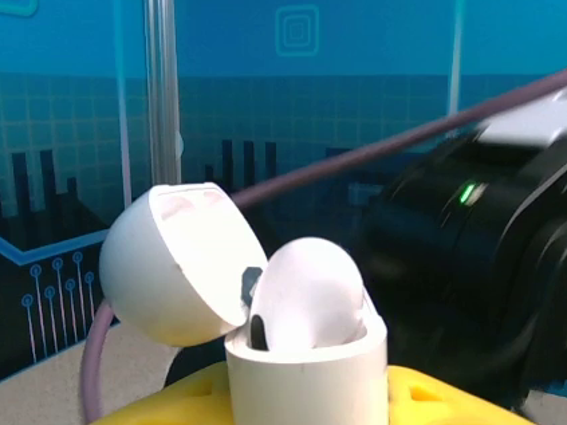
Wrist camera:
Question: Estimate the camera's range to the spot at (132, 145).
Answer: about 90.2 cm

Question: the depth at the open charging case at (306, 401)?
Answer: about 6.0 cm

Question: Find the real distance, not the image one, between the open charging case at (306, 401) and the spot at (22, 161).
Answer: about 76.9 cm

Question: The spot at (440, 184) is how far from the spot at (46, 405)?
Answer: about 62.6 cm

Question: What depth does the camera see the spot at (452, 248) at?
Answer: about 17.1 cm

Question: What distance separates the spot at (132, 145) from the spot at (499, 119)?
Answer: about 77.3 cm

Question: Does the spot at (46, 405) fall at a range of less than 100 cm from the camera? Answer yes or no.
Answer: yes

